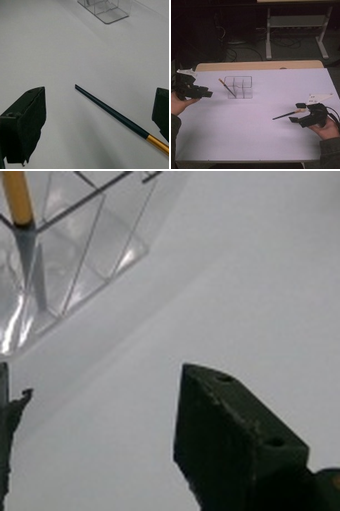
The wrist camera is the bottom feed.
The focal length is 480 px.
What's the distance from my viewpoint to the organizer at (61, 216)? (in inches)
It's 6.7 inches away.
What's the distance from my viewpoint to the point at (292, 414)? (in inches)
It's 11.5 inches away.
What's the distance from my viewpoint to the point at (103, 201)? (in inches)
It's 7.4 inches away.
